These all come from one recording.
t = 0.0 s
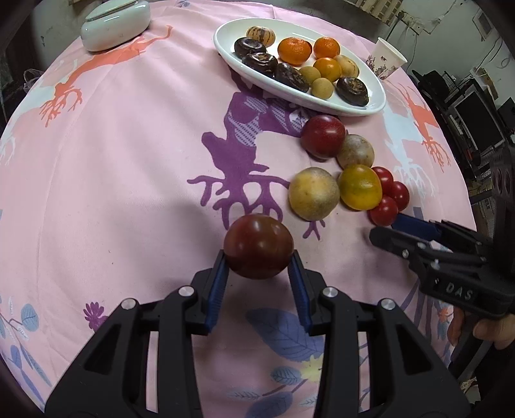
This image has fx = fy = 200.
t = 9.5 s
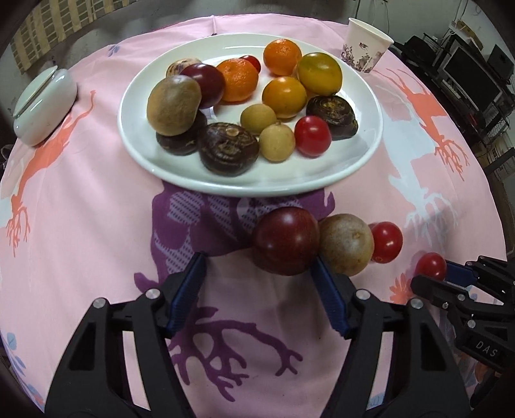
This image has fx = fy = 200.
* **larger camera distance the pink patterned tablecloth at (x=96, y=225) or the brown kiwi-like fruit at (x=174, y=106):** The pink patterned tablecloth.
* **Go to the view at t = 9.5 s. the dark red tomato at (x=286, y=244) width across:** 3.7 centimetres.
